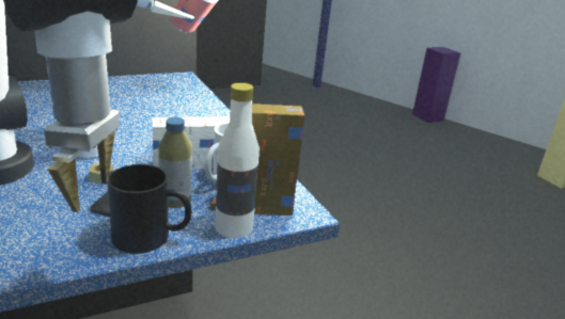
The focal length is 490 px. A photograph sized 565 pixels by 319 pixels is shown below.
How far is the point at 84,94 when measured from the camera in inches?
18.57

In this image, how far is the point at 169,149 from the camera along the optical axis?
74.8cm

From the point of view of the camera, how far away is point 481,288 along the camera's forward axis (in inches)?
80.22

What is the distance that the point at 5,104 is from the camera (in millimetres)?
772

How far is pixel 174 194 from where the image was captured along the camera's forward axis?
67.4 cm

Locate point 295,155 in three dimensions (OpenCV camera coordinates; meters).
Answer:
(0.019, -0.007, 0.755)

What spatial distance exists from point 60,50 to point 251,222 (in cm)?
39.4

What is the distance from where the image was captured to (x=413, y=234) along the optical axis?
7.682 feet

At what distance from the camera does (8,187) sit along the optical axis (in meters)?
0.801

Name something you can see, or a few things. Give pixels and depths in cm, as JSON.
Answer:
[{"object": "box", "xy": [277, 157], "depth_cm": 75.4}, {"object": "bottle", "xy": [237, 168], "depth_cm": 68.3}]

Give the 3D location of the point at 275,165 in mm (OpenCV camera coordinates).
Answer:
(-12, 10, 761)

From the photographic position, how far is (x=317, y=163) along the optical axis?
290.5 cm
